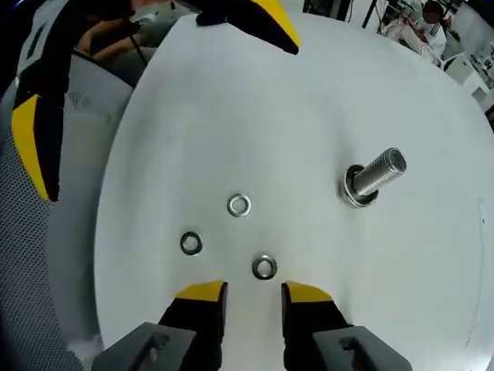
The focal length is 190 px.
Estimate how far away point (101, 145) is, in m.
0.175
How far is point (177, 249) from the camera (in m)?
0.145
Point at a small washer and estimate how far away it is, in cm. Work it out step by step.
Position in the image: (264, 258)
Edge pixels: (252, 267), (277, 267)
Span in the image = 277 - 252 = 25 px
Physical span ≈ 1.9 cm
Distance = focal length * physical span / span in the image = 190 * 1.9 / 25 = 14.4 cm
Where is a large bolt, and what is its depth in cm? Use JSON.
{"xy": [362, 182], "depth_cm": 12.8}
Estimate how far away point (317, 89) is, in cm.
19.1
